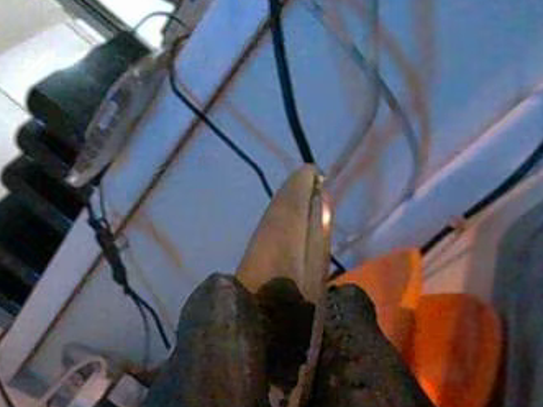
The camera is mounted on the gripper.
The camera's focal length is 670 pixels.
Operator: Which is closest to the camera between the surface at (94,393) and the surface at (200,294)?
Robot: surface at (200,294)
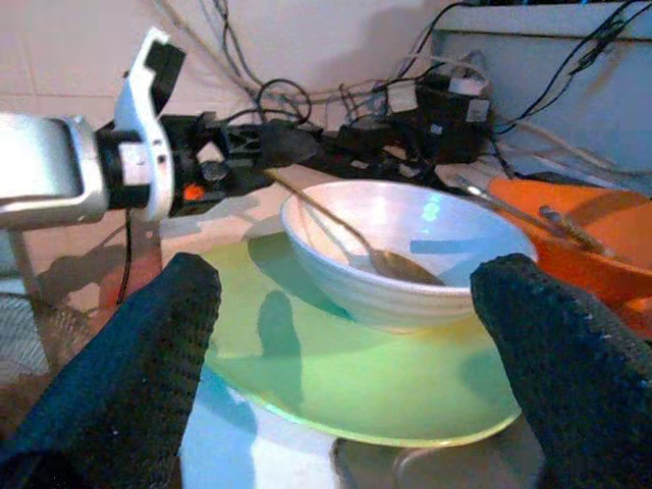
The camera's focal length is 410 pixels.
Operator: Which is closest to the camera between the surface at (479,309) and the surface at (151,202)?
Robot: surface at (479,309)
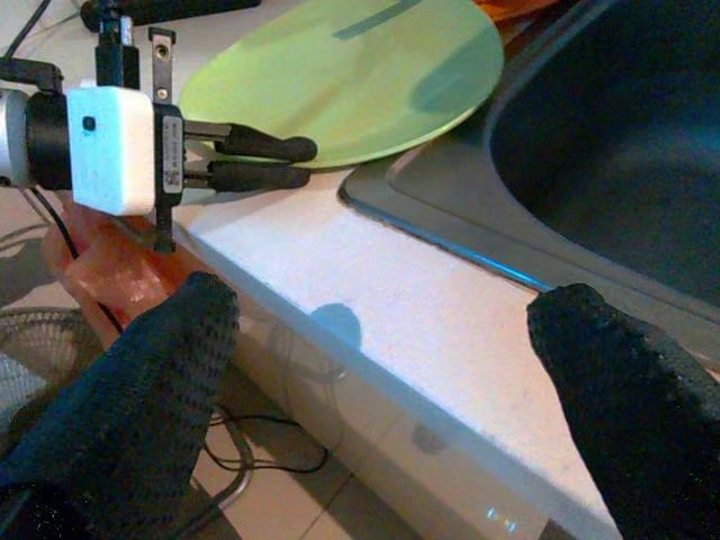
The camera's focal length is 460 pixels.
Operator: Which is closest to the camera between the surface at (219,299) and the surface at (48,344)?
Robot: surface at (219,299)
